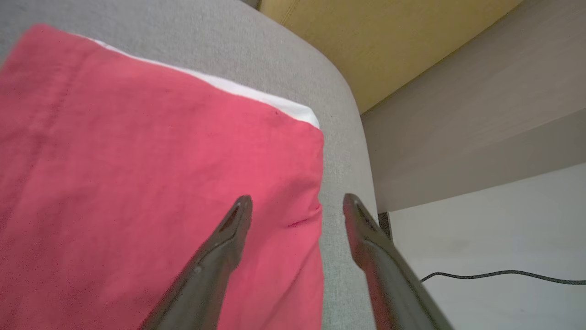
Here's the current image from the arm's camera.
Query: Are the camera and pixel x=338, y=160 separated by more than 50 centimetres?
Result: no
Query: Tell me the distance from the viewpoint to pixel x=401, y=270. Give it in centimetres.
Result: approx. 6.5 centimetres
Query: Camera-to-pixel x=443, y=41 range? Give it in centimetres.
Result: approx. 36.1 centimetres
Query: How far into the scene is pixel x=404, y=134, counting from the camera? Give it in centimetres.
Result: approx. 46.5 centimetres
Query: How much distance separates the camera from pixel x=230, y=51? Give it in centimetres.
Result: approx. 20.2 centimetres
